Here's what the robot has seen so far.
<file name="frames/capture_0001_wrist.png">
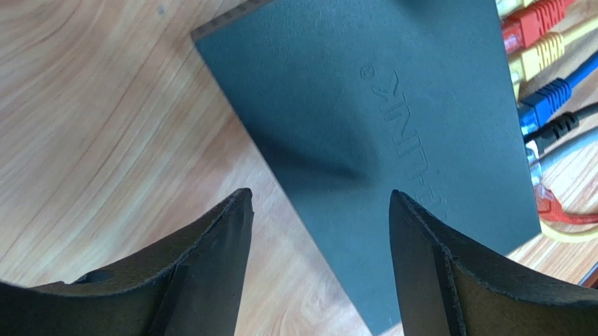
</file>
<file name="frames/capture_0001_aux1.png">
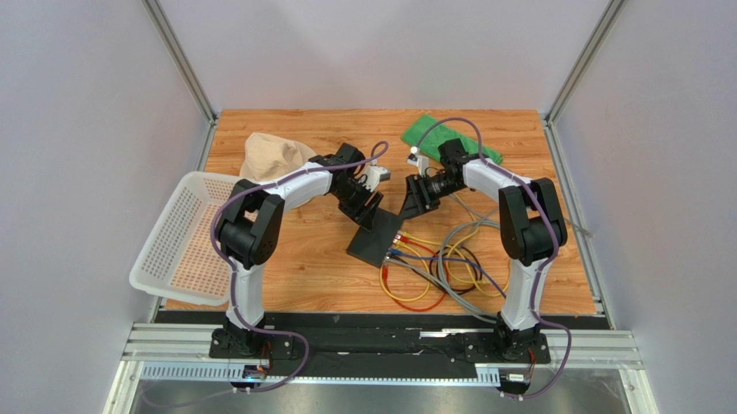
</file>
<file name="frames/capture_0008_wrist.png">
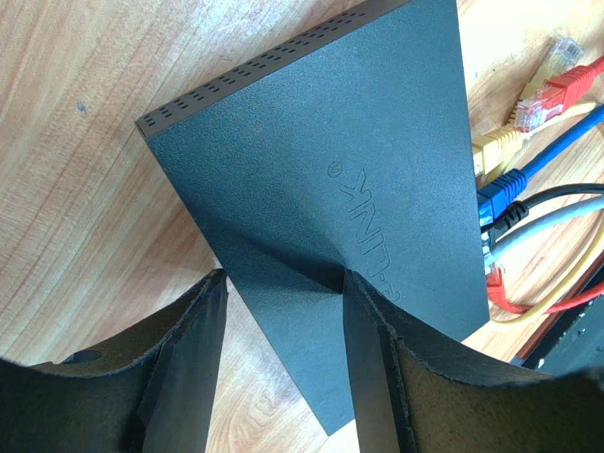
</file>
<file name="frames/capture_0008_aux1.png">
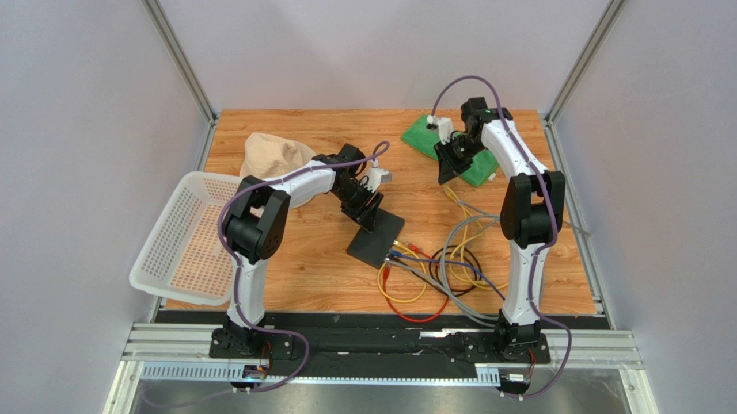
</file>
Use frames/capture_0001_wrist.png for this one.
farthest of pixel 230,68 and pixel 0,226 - Pixel 0,226.
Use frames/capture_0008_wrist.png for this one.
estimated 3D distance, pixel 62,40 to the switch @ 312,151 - 7.2 cm.
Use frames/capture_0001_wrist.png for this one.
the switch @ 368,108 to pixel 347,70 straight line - 1.7 cm.
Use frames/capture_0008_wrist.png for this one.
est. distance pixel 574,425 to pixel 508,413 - 1.0 cm.
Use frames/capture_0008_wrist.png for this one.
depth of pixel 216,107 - 10.3 cm.
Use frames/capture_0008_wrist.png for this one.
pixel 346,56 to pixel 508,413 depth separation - 6.8 cm.
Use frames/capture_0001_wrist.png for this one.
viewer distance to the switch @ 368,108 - 14.4 cm.
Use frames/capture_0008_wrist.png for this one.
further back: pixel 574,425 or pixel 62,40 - Pixel 62,40.
